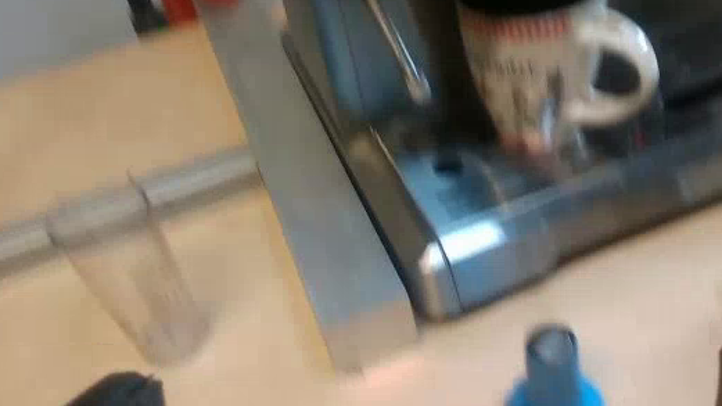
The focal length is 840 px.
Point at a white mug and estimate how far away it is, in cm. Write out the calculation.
Pixel: (538, 24)
Edge pixels: (471, 71), (617, 11)
Span in pixels = sqrt((617 - 471)^2 + (71 - 11)^2) = 158 px
Actual span ≈ 8.4 cm
Distance from the camera = focal length * actual span / span in pixels = 840 * 8.4 / 158 = 44.7 cm
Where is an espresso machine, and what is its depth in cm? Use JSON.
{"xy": [474, 219], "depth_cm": 47.5}
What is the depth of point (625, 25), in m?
0.440
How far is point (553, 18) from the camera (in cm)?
42.5
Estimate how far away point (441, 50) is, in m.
0.522
